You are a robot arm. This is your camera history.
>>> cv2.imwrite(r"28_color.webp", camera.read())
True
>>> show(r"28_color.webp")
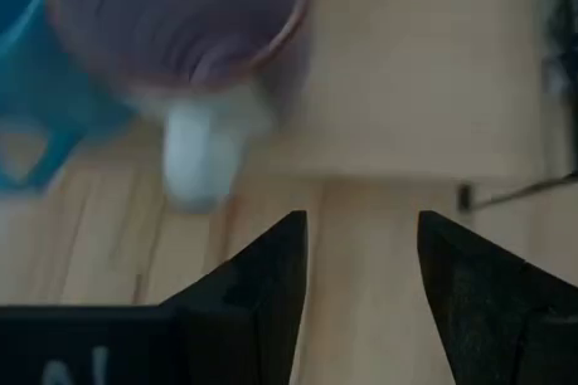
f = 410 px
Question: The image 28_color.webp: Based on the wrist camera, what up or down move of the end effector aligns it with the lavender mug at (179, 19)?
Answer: Up 0.054 m.

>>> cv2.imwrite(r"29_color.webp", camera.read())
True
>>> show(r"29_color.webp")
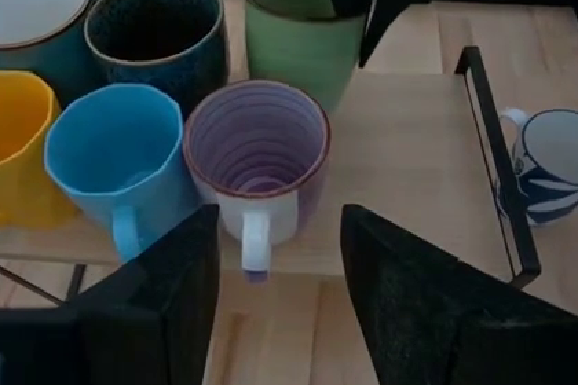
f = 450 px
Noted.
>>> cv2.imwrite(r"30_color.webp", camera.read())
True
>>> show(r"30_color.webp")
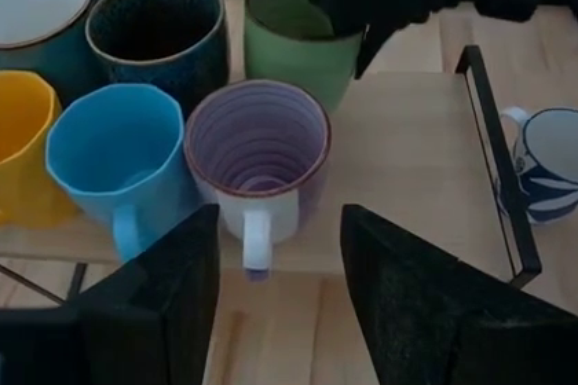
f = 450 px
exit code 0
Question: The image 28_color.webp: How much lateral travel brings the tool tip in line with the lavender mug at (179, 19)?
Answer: Left 0.077 m.

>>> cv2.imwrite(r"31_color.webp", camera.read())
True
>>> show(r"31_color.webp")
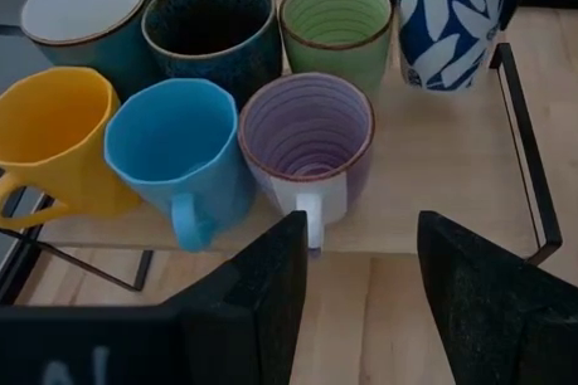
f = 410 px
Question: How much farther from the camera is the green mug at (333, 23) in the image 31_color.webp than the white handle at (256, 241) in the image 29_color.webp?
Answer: 0.104 m.

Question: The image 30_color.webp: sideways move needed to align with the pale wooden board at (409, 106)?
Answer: Right 0.131 m.

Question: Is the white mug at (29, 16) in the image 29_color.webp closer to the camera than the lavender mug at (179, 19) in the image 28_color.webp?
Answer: No.

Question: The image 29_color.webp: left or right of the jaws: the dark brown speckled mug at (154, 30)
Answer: Left.

